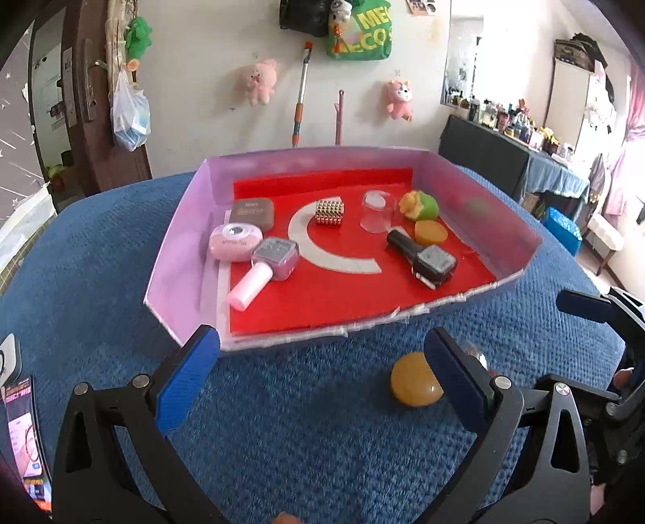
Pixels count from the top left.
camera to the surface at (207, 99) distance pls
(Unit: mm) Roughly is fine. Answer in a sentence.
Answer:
It's 988 mm away.
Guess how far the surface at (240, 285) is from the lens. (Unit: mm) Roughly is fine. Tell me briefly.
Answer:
Approximately 180 mm.
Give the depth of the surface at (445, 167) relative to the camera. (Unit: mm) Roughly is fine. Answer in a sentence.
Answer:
That's 292 mm.
